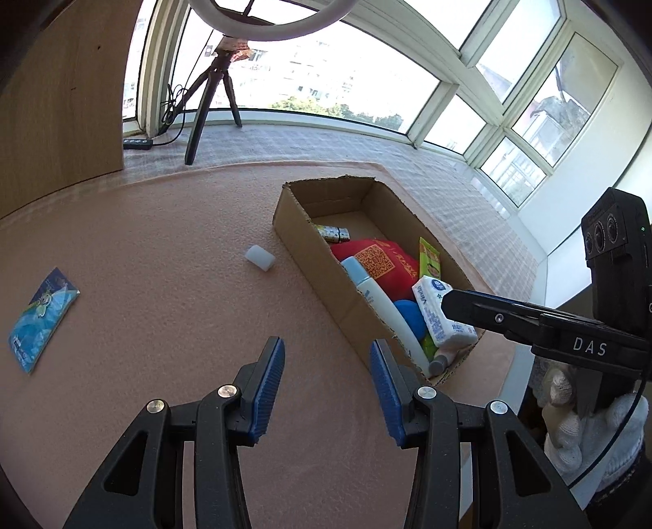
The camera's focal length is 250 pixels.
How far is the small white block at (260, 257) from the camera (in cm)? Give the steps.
Real span ≈ 3.2 cm
Edges: (248, 249), (272, 265)
Apparent span = √((272 − 248)² + (265 − 249)²) = 29 px
Distance = focal length × real span ÷ apparent span = 250 × 3.2 ÷ 29 = 27.6 cm
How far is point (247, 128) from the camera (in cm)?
45.7
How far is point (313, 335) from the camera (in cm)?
24.5
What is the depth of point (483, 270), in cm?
48.8
